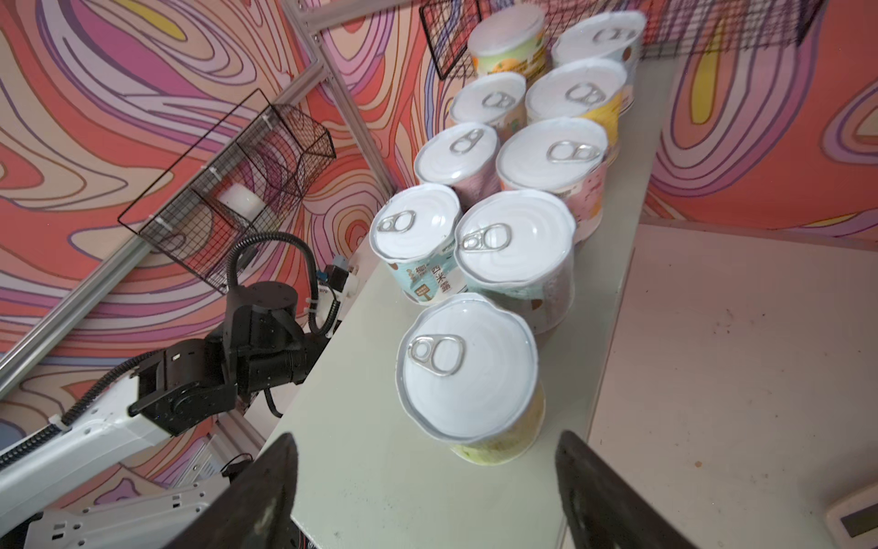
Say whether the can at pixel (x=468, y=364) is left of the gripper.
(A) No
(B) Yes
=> A
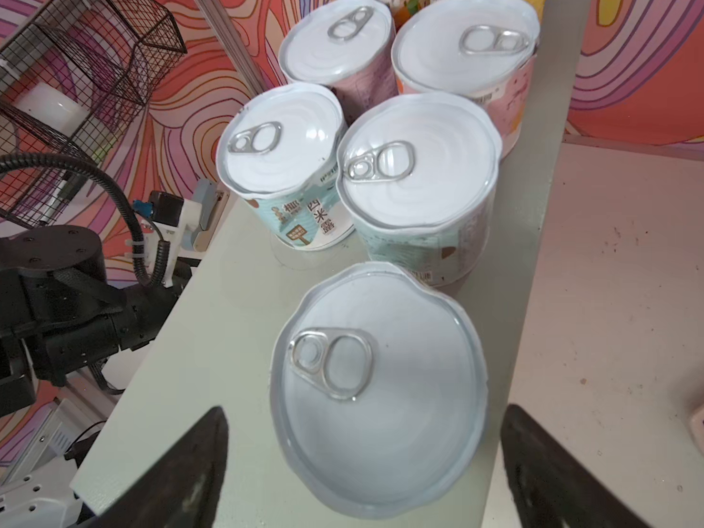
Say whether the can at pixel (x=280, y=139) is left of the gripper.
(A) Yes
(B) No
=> A
